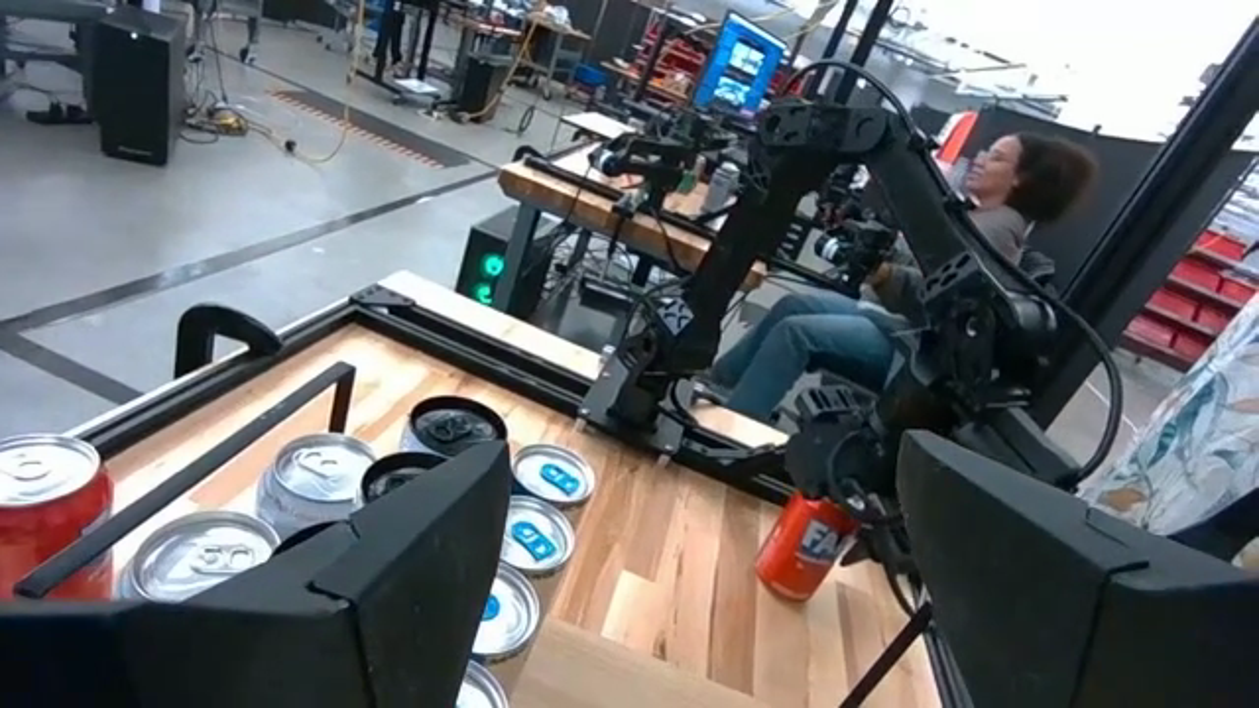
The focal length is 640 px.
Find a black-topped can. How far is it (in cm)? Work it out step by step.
Location: (453, 423)
Edge pixels: (407, 420), (506, 435)
Apparent size = √((506 − 407)² + (435 − 420)²) = 100 px
Actual size ≈ 5.4 cm
Depth = focal length × actual size / apparent size = 640 × 5.4 / 100 = 34.6 cm
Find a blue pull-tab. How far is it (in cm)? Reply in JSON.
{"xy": [526, 533], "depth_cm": 33.1}
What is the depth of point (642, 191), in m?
1.935
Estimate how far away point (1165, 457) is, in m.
2.323
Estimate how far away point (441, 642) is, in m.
0.079
